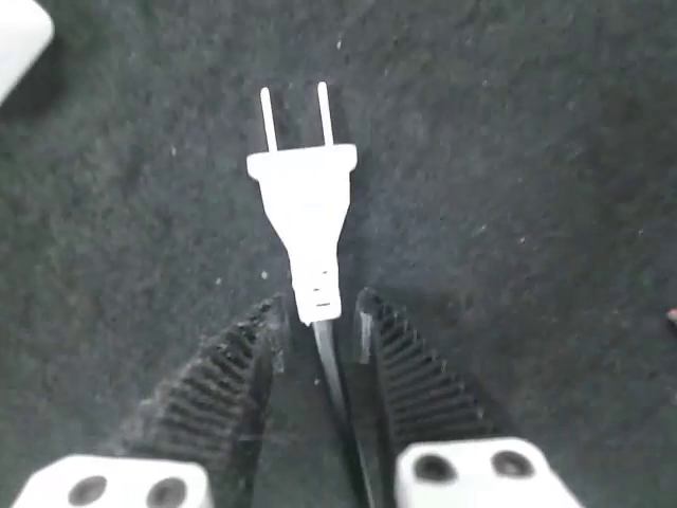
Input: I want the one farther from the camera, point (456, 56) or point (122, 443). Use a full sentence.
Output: Of point (456, 56) and point (122, 443), the one sitting further away is point (456, 56).
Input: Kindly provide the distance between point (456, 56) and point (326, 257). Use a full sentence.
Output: Going straight from point (456, 56) to point (326, 257) covers 57 millimeters.
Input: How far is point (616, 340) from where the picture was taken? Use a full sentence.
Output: Looking through the camera, point (616, 340) is about 138 millimeters away.
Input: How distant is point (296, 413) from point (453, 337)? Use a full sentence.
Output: Measured point to point, point (453, 337) and point (296, 413) are 50 millimeters apart.
